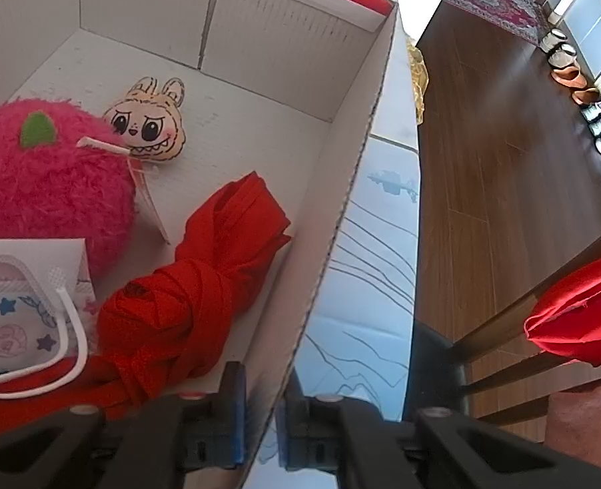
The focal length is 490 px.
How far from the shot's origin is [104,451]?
76mm

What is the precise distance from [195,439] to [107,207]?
135 millimetres

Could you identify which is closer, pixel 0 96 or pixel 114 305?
pixel 114 305

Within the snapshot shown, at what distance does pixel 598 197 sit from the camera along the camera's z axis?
1714mm

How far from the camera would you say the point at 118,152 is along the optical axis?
0.204 metres

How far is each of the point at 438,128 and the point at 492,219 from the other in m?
0.356

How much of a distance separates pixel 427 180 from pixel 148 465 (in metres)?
1.435

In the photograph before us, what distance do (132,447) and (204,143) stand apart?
25.1cm

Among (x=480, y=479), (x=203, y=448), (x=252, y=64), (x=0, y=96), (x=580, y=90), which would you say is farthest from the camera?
(x=580, y=90)

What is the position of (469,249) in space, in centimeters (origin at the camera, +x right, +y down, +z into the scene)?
(47.4, 1.1, 134.0)

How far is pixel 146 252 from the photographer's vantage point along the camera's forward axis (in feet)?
0.822

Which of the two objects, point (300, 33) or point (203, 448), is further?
point (300, 33)

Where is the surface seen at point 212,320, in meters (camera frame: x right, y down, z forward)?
(-0.036, 0.032, 0.204)

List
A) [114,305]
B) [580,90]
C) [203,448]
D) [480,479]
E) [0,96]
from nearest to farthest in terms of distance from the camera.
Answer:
1. [480,479]
2. [203,448]
3. [114,305]
4. [0,96]
5. [580,90]

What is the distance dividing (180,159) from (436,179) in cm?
125.9

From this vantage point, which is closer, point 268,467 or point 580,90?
point 268,467

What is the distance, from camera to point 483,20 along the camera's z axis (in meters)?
2.156

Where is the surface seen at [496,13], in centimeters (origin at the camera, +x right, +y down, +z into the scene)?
(102.2, -118.3, 221.6)

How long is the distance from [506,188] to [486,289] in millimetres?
429

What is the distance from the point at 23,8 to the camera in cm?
24.3

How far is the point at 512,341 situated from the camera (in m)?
0.649

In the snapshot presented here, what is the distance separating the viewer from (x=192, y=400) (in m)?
0.093

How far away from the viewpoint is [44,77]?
290 millimetres
